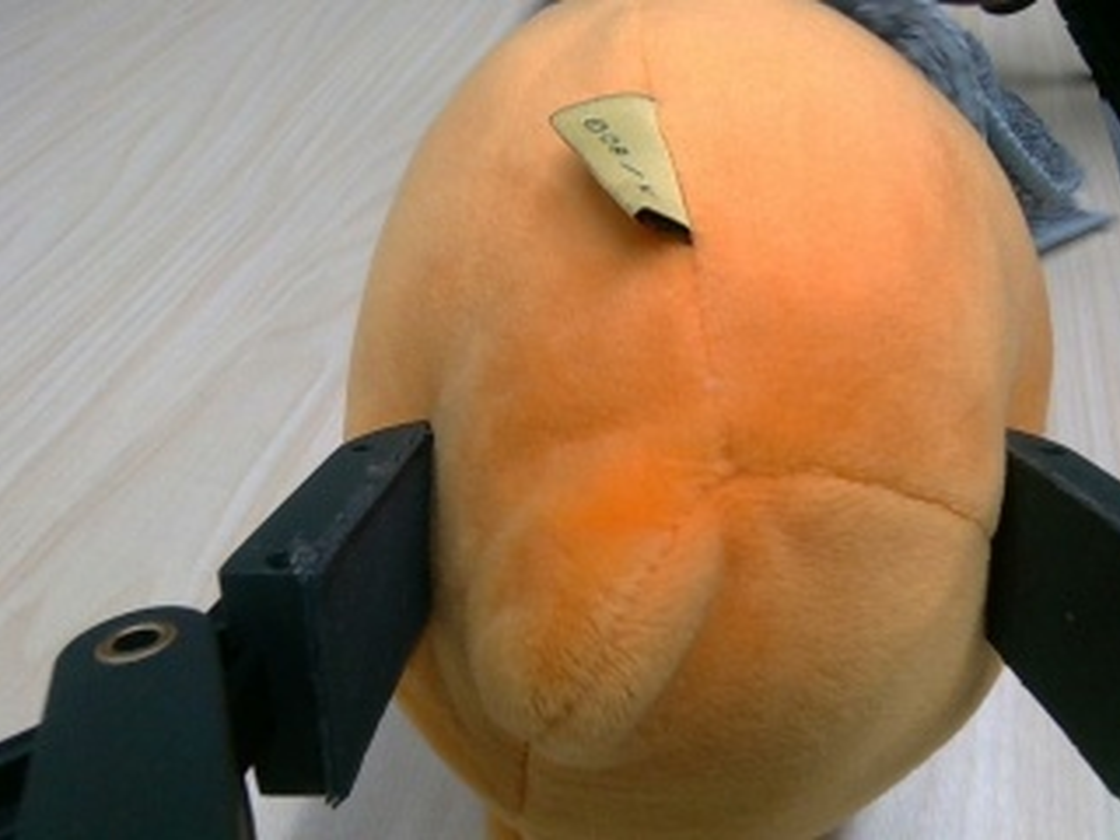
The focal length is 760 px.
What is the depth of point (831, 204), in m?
0.073
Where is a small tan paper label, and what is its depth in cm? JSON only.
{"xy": [607, 127], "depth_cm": 7.5}
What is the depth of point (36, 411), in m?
0.207
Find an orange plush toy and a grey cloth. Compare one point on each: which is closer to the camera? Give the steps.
Orange plush toy: pixel (722, 383), depth ≈ 6.9 cm
Grey cloth: pixel (1055, 208), depth ≈ 24.7 cm
Comparison: 6.9 < 24.7
Closer: orange plush toy
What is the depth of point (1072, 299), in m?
0.220
